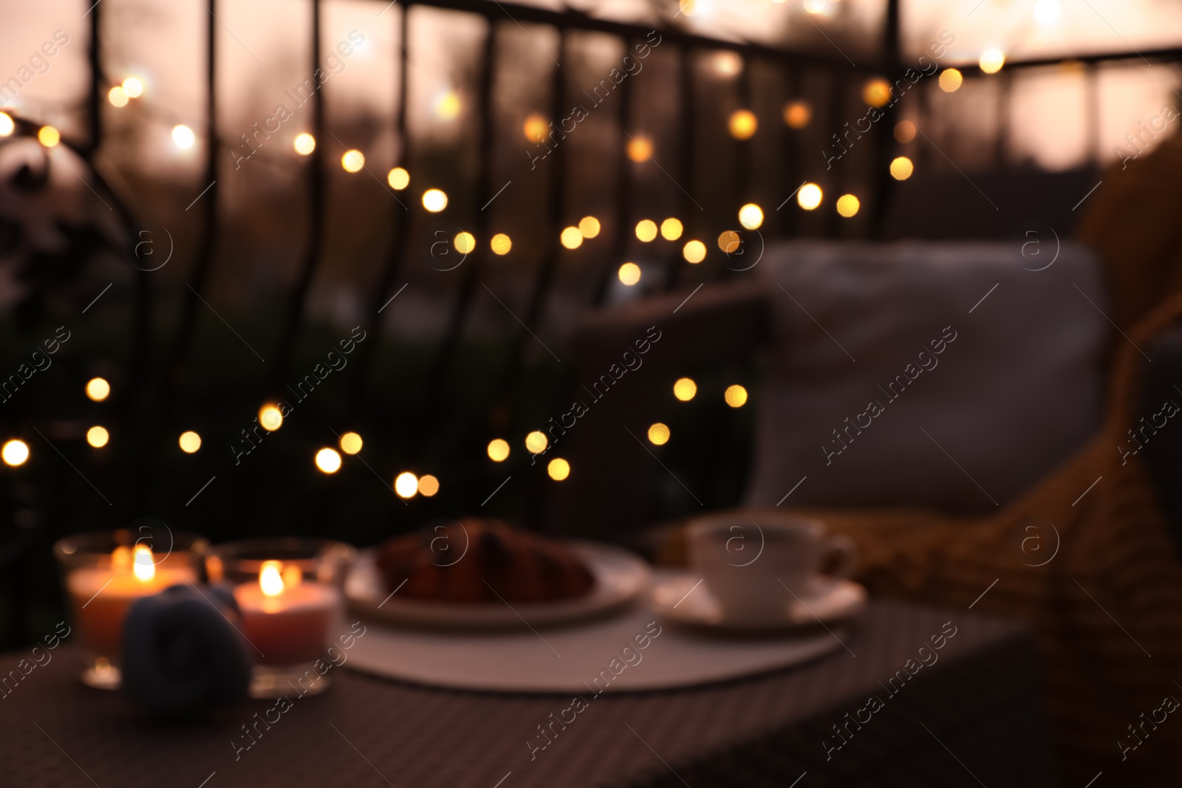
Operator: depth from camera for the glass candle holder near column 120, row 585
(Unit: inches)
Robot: Roughly 41.2in from the viewpoint.
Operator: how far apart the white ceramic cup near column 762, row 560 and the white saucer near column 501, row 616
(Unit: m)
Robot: My estimate is 0.185m.
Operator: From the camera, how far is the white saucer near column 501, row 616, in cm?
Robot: I'd say 114.0cm.
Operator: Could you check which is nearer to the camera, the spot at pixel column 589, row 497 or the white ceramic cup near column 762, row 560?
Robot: The white ceramic cup near column 762, row 560 is closer to the camera.
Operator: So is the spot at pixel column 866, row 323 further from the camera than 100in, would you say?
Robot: no
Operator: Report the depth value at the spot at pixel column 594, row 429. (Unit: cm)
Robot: About 143.9cm.
